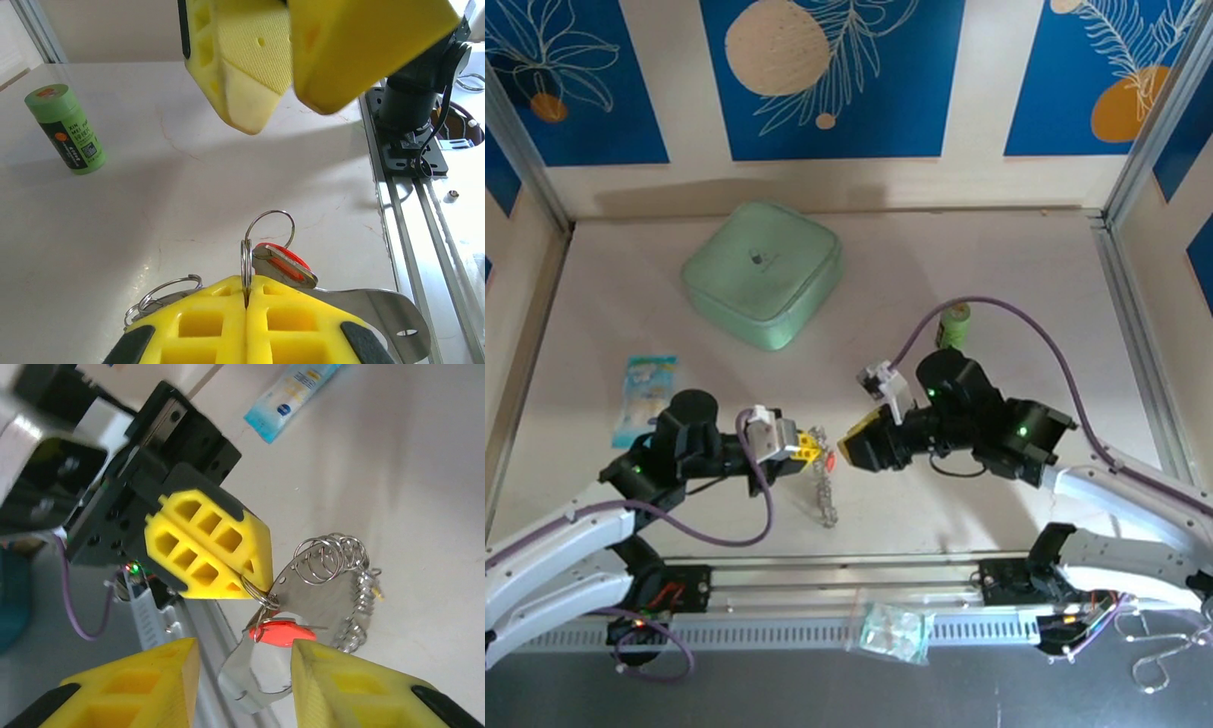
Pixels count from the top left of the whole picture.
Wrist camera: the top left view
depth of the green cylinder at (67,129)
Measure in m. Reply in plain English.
0.35 m from the camera.

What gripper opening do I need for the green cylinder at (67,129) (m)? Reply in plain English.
That'd be about 0.05 m.

